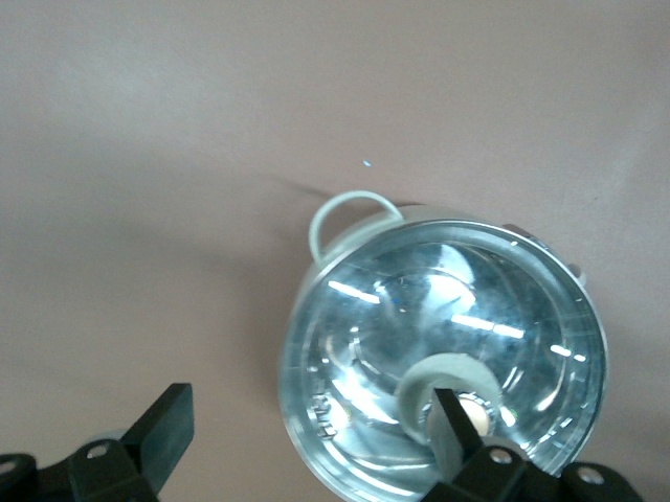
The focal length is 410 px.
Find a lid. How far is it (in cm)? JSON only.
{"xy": [459, 305], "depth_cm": 39.7}
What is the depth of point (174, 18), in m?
0.39
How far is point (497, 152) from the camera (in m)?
0.40
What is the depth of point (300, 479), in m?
0.46
